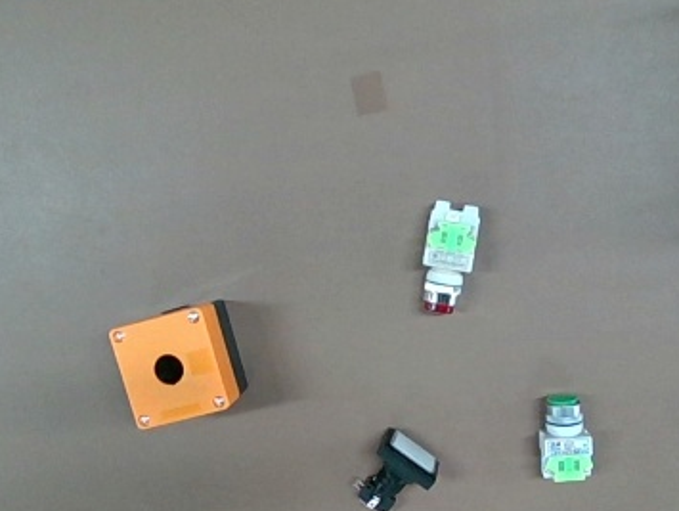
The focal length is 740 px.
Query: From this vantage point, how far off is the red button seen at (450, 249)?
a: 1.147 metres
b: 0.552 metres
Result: b: 0.552 metres
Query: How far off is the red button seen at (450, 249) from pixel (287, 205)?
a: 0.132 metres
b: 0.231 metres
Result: a: 0.132 metres
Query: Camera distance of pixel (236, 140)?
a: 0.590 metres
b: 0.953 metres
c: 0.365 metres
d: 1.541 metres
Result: a: 0.590 metres
